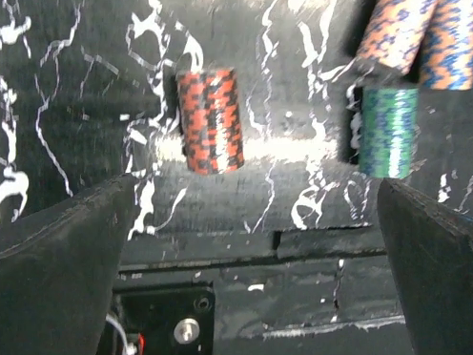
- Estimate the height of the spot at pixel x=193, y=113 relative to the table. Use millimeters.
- about 35 millimeters
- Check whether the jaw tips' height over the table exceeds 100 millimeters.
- yes
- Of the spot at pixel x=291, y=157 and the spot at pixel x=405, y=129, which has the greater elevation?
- the spot at pixel x=405, y=129
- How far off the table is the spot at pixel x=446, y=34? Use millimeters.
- about 33 millimeters
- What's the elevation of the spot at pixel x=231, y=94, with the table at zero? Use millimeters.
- about 36 millimeters
